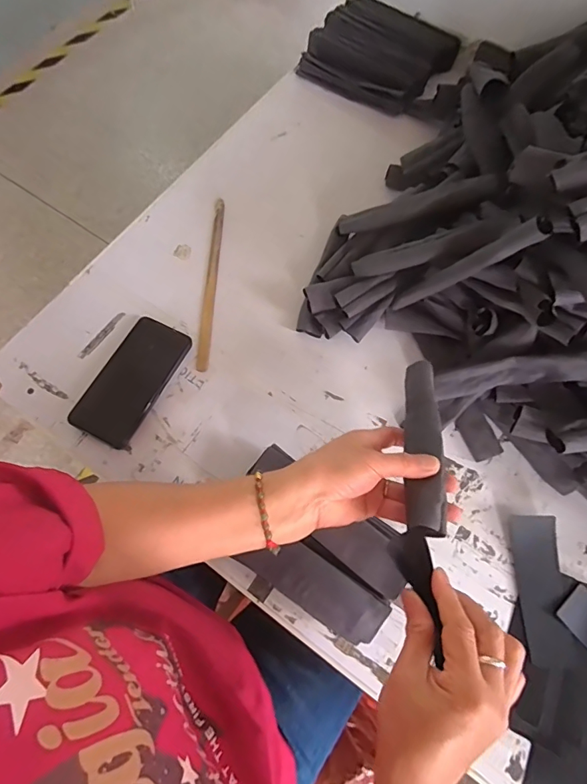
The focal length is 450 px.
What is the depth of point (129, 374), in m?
0.544
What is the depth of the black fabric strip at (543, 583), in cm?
47.5
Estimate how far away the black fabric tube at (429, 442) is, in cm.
41.6
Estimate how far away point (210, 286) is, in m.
0.602
